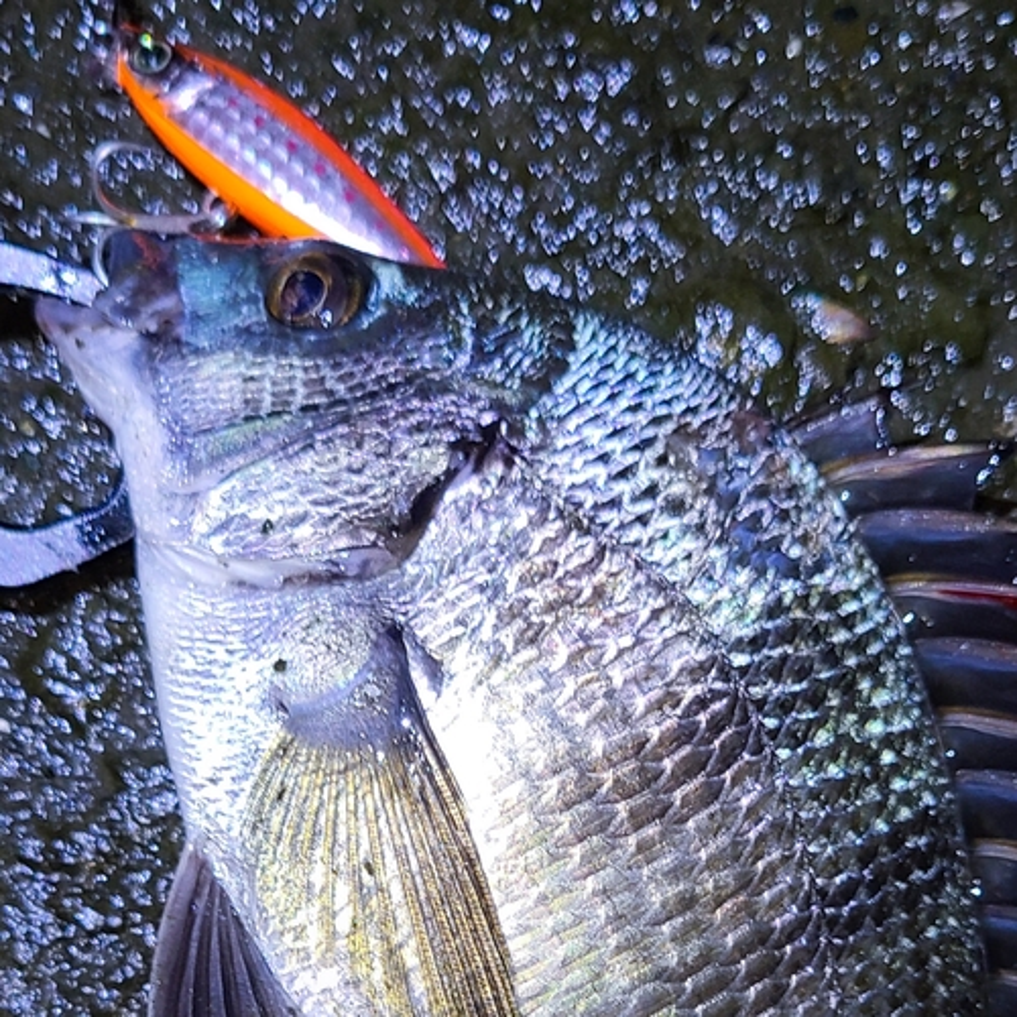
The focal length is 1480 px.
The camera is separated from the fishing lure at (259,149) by 26.2 centimeters.
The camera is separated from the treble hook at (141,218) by 26.1 centimeters.
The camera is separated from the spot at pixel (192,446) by 24.0 centimeters.
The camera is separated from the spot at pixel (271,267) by 23.9 centimeters.
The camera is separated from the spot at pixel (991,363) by 31.3 centimeters.
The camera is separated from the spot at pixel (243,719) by 25.1 centimeters.
